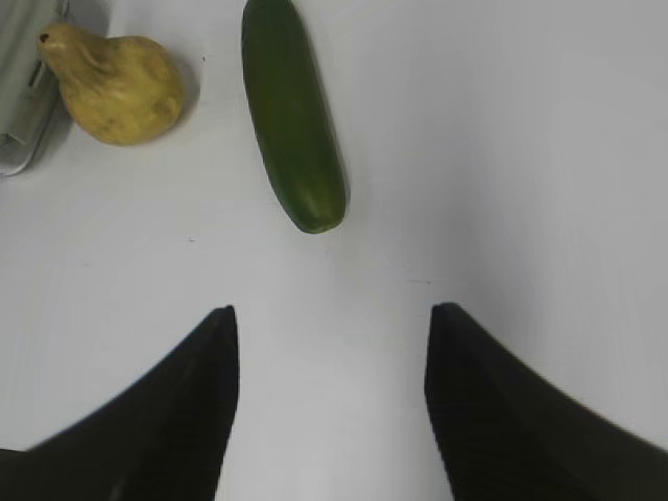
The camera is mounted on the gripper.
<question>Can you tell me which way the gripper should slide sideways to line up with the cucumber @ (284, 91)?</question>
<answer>left</answer>
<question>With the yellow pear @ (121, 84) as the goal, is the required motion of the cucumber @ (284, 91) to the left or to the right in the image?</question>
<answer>left</answer>
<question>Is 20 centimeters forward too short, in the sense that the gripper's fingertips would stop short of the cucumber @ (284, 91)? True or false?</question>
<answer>true</answer>
